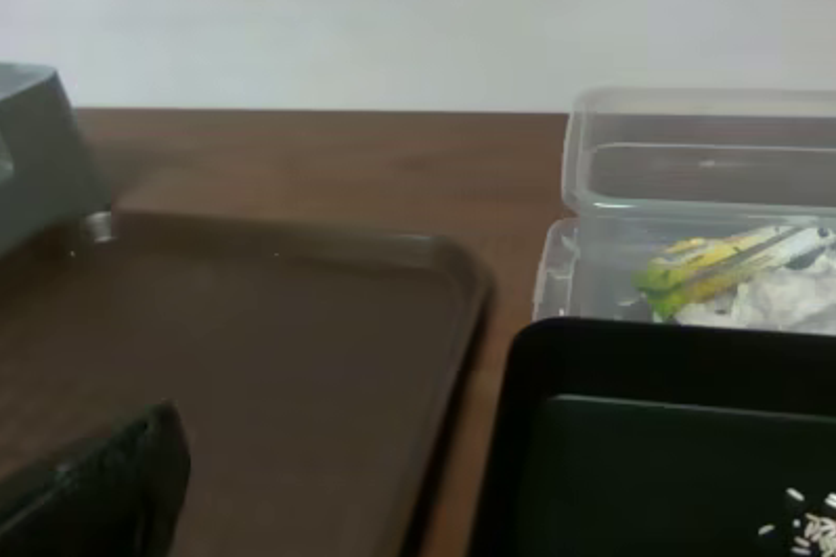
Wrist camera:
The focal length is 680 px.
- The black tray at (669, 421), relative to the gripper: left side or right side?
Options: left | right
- right
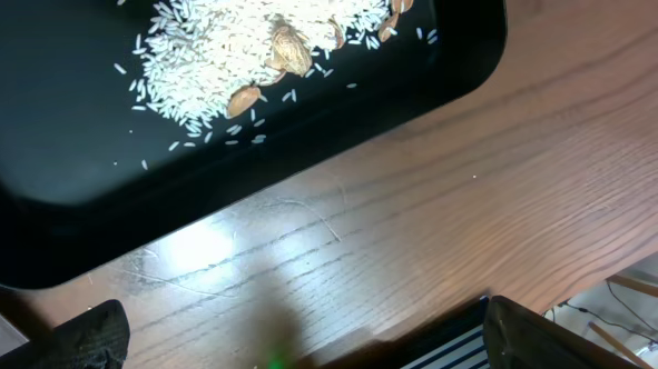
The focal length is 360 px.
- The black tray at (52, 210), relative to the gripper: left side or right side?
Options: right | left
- left
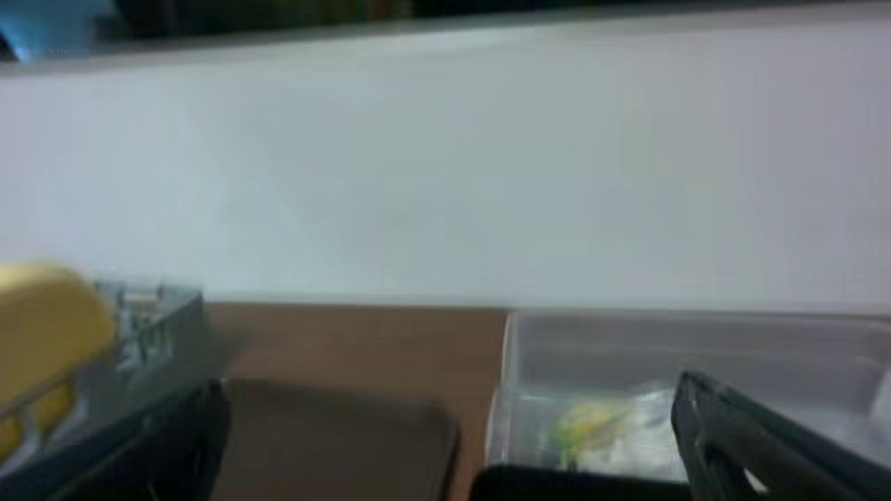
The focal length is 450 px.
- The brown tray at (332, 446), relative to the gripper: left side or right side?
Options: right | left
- left
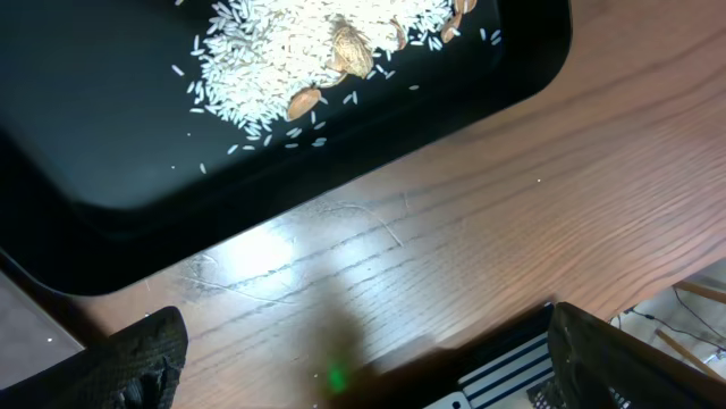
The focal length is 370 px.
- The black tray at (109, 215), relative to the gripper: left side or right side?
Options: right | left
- left
